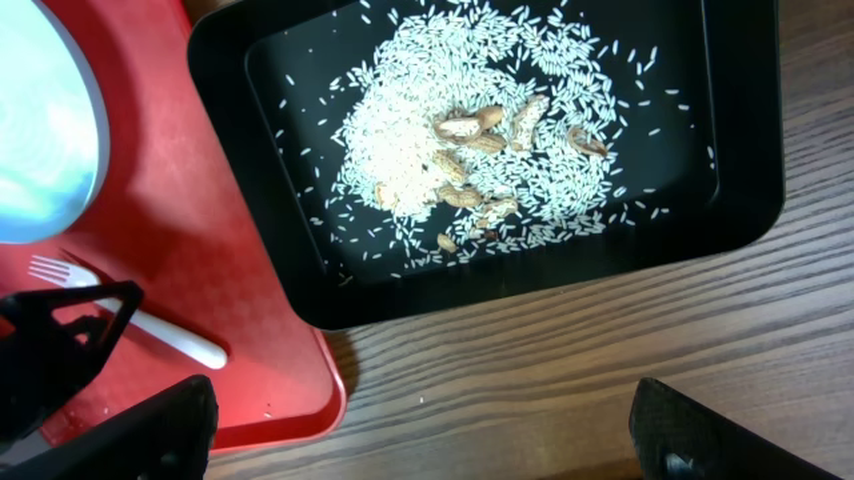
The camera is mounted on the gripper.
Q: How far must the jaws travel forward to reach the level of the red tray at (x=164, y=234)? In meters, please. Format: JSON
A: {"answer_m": 0.206}
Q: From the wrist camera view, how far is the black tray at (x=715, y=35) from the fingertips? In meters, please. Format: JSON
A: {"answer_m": 0.232}
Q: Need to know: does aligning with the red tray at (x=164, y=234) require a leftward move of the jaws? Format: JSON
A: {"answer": true}
